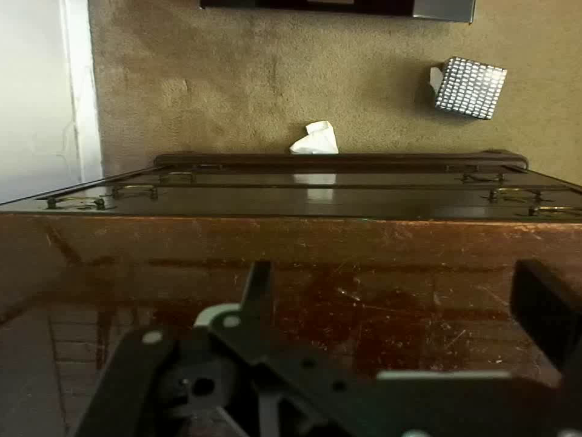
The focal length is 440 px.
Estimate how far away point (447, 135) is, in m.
1.196
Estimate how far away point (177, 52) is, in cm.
121.2
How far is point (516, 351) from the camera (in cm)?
44.5
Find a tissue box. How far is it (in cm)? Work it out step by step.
Location: (470, 88)
Edges: (429, 79), (499, 96)
Apparent size = √((499 − 429)² + (96 − 79)²) = 72 px
Actual size ≈ 17.2 cm
Distance from the camera = focal length × actual size / apparent size = 440 × 17.2 / 72 = 105.1 cm
